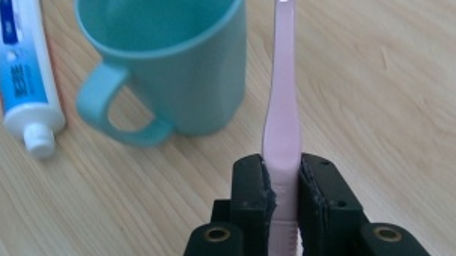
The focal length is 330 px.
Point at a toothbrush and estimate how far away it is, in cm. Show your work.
Location: (282, 124)
Edge pixels: (263, 162), (299, 163)
Apparent size = √((299 − 263)² + (163 − 162)²) = 36 px
Real size ≈ 1.0 cm
Distance = focal length × real size / apparent size = 330 × 1.0 / 36 = 9.2 cm
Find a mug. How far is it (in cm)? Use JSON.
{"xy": [166, 56], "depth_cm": 15.0}
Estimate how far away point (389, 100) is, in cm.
24.6
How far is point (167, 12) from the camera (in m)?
0.221
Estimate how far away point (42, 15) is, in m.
0.299
